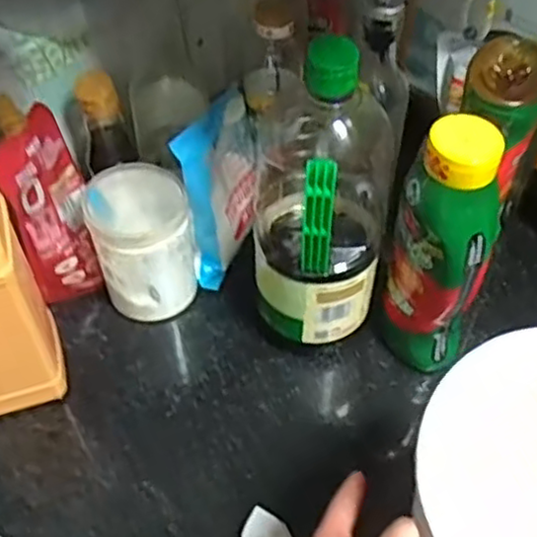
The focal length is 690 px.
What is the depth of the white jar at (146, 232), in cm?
62.7
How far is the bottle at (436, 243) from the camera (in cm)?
55.9
